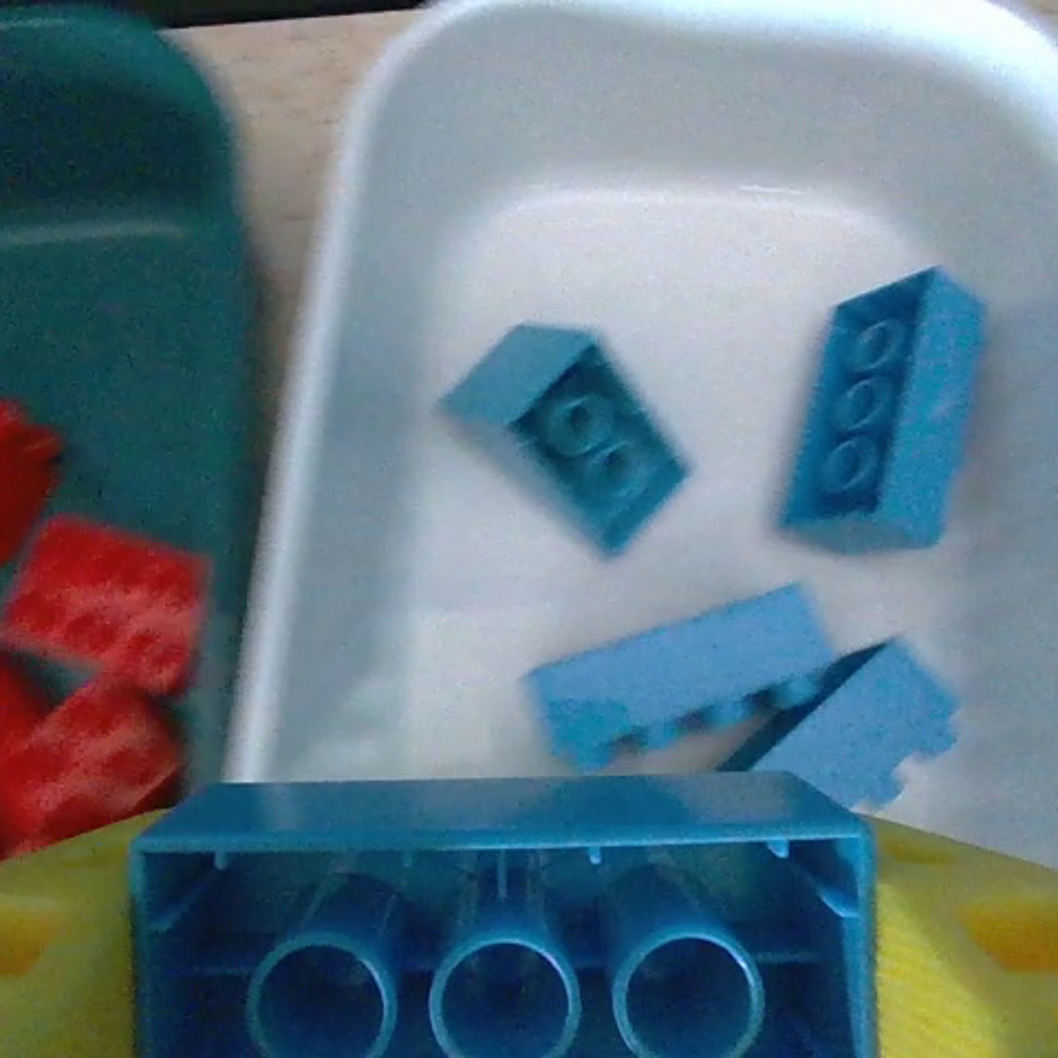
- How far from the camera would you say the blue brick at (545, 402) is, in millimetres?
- 205 mm.
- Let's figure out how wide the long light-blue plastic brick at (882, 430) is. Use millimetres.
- 37 mm.
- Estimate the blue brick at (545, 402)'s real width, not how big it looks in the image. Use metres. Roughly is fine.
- 0.03 m.
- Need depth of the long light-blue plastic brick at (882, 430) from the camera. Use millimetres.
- 200 mm.
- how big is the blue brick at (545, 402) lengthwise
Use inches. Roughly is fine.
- 2 in.
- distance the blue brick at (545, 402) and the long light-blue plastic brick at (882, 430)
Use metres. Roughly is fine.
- 0.08 m.
